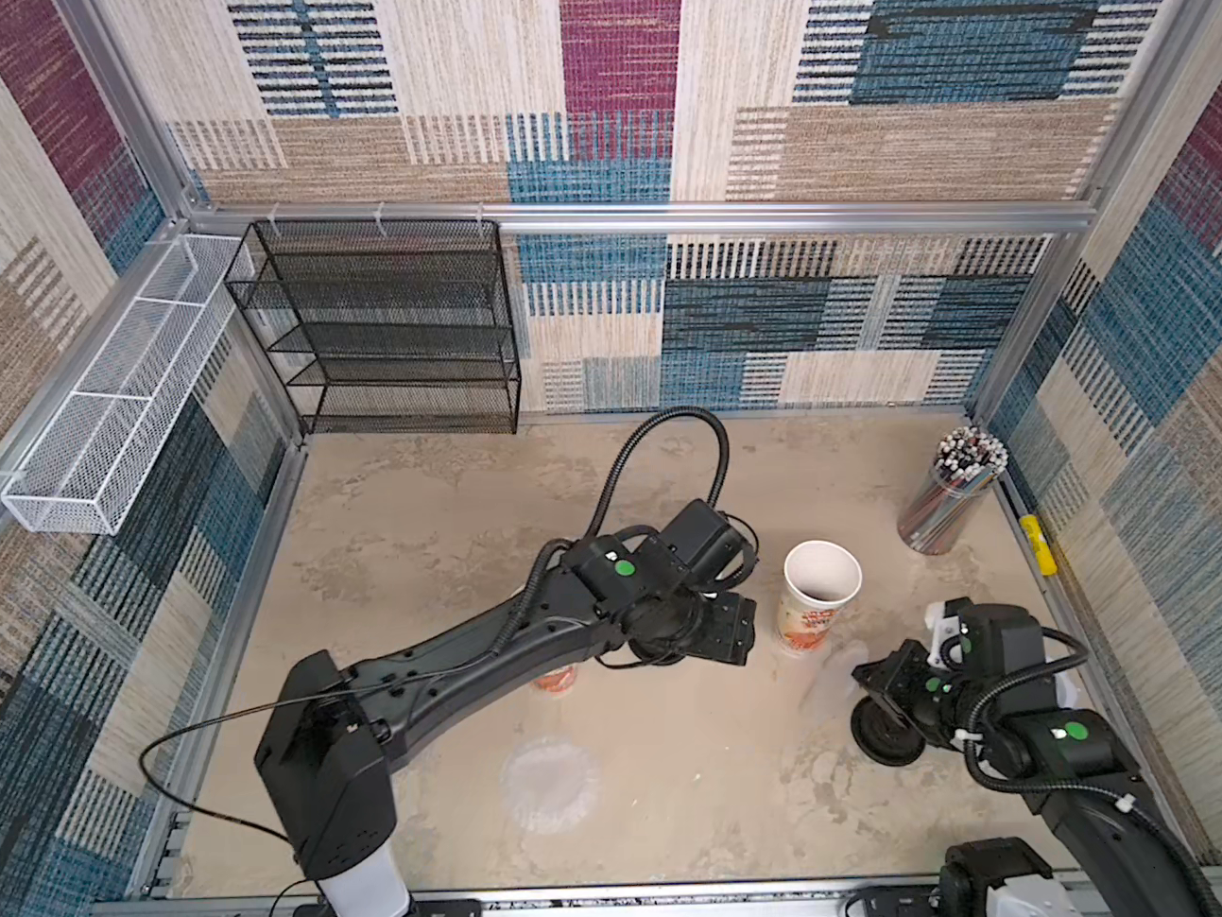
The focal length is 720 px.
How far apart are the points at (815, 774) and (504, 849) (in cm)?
37.4
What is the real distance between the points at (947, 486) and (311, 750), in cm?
81.6
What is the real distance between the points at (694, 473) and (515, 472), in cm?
29.1
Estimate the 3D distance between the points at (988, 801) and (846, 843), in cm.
18.2
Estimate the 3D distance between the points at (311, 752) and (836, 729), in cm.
64.7
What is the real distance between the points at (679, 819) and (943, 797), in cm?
31.2
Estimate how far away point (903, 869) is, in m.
0.798
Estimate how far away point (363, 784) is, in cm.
41.7
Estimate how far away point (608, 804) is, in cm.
83.8
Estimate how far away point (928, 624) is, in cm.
77.2
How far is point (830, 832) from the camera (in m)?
0.822
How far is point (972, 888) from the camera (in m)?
0.667
